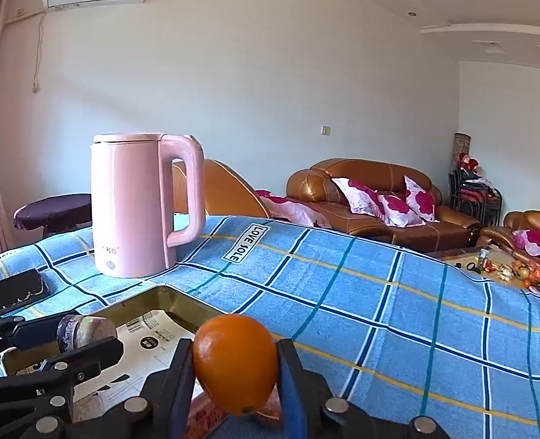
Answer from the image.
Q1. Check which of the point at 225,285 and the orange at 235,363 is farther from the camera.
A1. The point at 225,285

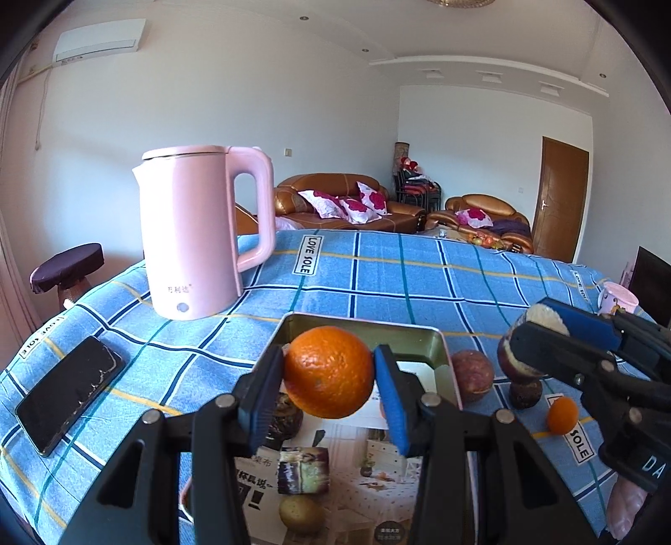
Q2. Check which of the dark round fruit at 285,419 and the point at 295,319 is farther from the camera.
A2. The point at 295,319

